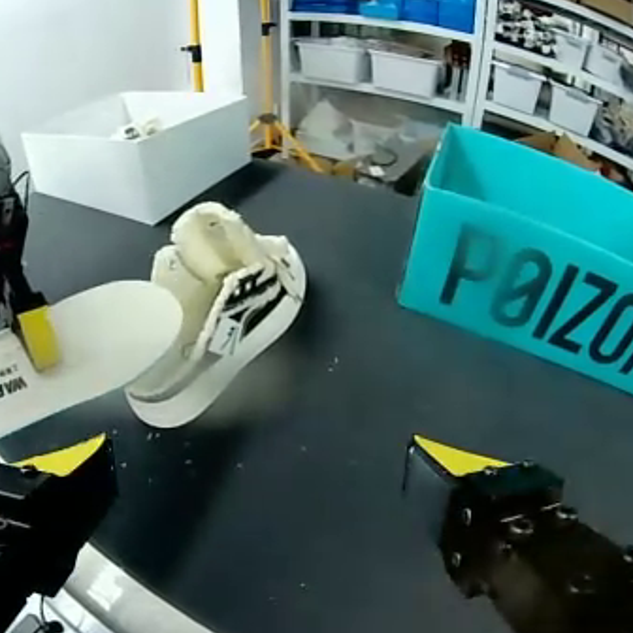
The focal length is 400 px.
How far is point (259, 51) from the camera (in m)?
2.191
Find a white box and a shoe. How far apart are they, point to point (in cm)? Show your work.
White box: at (83, 161), depth ≈ 58.8 cm
Shoe: at (238, 281), depth ≈ 33.1 cm
Gap across the image ≈ 35.7 cm
Depth gap = 58.8 − 33.1 = 25.7 cm
Total distance = √(gap across the image² + depth gap²) = √(35.7² + 25.7²) = 44.0 cm
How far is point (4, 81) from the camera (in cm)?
116.8
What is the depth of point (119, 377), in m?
0.256
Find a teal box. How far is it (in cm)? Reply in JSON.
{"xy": [535, 255], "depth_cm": 31.9}
